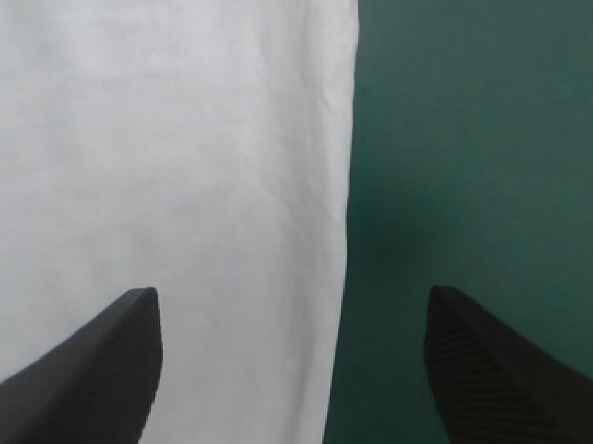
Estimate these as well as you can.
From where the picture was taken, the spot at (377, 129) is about 176 mm away.
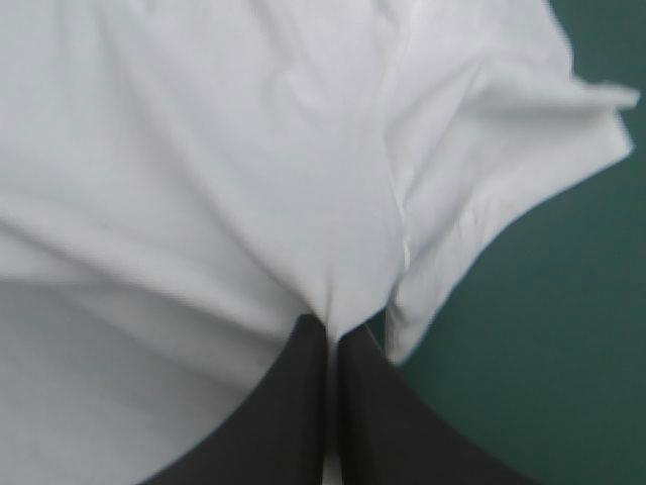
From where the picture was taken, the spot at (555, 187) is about 280 mm away.
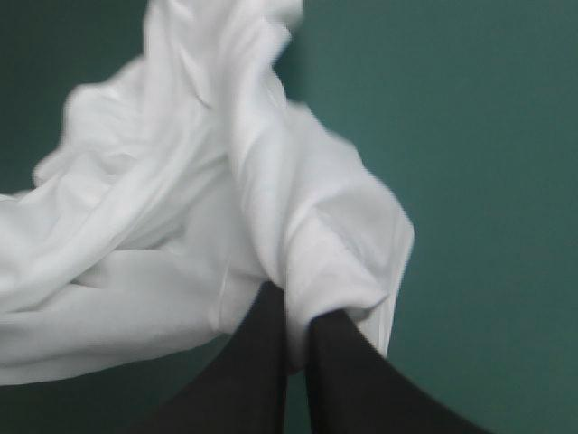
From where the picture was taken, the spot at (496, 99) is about 369 mm away.
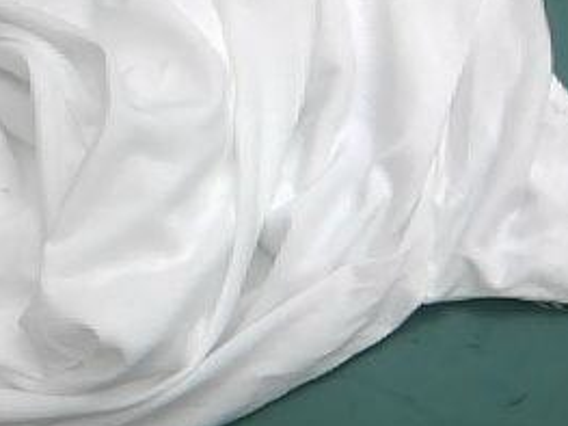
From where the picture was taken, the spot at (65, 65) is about 372 mm away.
